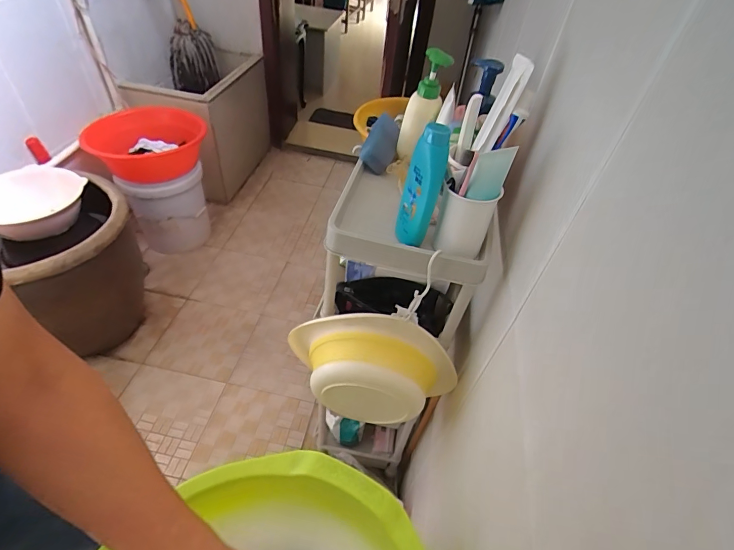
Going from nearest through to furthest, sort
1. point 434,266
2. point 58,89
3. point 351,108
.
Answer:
point 434,266 < point 58,89 < point 351,108

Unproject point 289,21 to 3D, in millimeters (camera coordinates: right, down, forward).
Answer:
(-452, -1483, 2323)

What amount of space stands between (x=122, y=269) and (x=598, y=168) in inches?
52.70

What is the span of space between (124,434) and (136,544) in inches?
3.60

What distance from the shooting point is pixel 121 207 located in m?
1.140

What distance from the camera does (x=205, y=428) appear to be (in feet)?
4.064

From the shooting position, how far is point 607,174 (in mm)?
336

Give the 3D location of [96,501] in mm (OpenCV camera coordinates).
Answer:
(-222, 186, 326)

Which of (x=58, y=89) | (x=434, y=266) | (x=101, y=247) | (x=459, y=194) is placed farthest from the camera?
(x=58, y=89)

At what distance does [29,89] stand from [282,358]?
1.431 m

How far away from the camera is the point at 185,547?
1.153 ft

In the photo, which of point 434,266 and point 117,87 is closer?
point 434,266

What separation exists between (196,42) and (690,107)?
2118mm

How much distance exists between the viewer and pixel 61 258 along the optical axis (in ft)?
3.143

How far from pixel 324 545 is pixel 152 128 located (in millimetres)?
1598

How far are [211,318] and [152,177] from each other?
552 millimetres

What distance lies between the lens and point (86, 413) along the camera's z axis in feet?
1.071

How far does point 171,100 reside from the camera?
1.676 metres

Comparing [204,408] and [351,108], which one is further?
[351,108]

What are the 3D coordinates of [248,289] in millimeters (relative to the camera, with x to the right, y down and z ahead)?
(-479, 60, 1608)

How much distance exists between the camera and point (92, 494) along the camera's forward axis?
32.4 centimetres

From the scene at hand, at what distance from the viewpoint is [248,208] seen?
189.2 centimetres

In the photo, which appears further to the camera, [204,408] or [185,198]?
[185,198]
